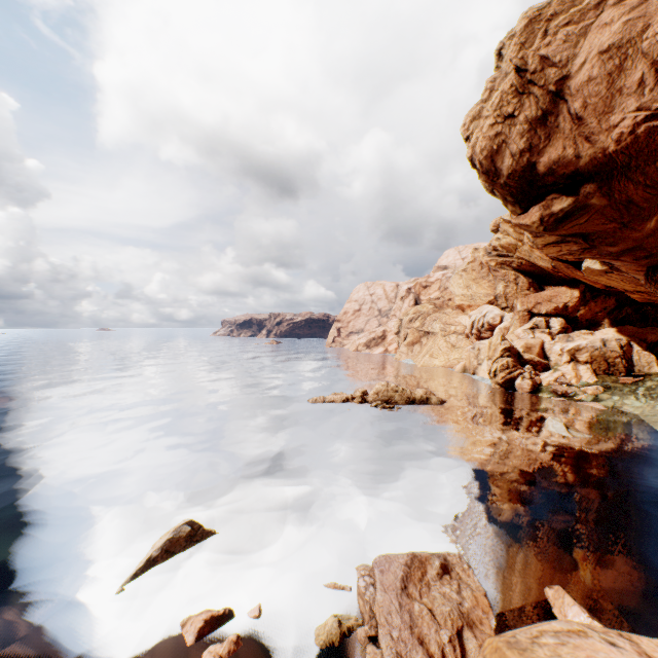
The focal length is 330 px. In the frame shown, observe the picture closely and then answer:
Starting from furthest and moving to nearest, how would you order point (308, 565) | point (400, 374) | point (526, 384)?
point (400, 374) > point (526, 384) > point (308, 565)

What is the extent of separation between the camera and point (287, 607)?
11938mm

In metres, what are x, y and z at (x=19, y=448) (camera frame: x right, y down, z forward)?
(-24.97, 9.65, 26.50)

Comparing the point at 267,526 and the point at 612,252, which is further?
the point at 612,252

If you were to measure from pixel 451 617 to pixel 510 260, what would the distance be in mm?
68515

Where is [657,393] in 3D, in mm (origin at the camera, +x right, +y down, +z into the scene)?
(39407, 7709, 39469)

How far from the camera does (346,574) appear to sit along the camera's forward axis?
13.5 m

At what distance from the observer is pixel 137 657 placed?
10.1 m

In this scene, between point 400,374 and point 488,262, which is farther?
point 488,262

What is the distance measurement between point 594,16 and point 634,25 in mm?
3730

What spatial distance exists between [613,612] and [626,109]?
24.3 m

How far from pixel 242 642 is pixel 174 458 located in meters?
16.7

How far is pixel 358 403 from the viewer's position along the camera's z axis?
41062 mm

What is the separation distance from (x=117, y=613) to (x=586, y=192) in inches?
1315

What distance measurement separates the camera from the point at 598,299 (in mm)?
54969

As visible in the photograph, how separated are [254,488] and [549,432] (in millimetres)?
27331

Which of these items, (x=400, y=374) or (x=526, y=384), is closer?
(x=526, y=384)

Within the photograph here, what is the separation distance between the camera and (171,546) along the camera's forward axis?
14.6 m

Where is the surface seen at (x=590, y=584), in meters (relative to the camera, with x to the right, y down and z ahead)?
(10.35, 10.11, 13.02)

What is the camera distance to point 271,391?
159 ft

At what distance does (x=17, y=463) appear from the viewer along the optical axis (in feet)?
78.3

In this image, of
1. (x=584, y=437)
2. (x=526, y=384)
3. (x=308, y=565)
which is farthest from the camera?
(x=526, y=384)

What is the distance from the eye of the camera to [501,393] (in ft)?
156
